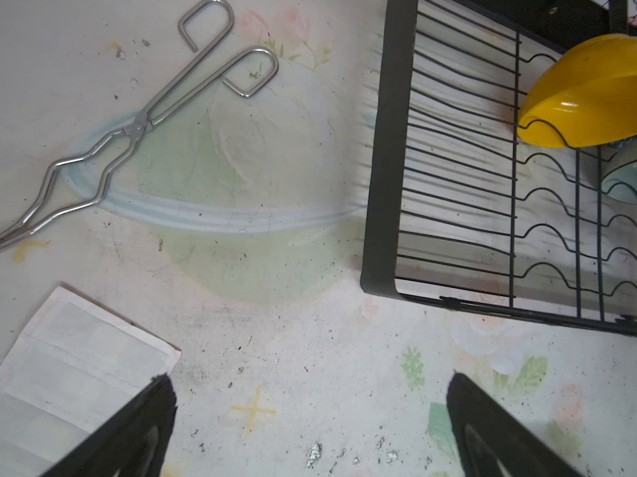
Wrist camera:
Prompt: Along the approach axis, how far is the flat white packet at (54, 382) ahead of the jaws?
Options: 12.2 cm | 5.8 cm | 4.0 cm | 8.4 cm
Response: 5.8 cm

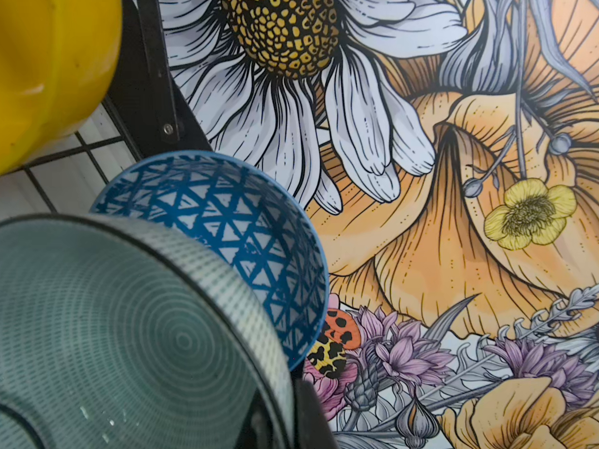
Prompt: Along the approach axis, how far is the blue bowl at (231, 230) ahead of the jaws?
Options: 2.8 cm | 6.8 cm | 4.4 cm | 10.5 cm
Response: 10.5 cm

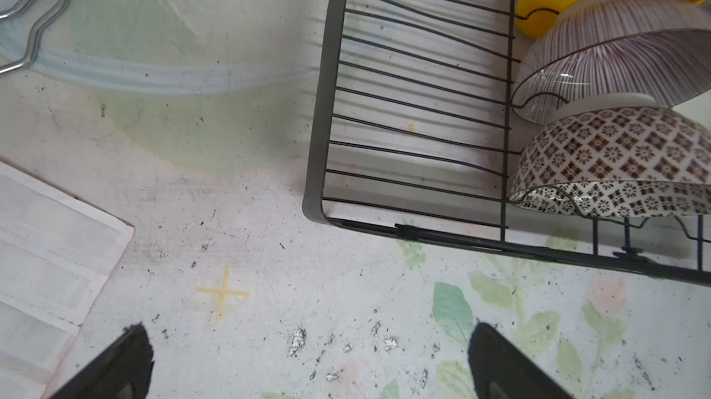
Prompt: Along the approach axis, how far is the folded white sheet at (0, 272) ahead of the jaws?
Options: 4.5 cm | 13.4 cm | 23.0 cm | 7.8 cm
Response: 7.8 cm

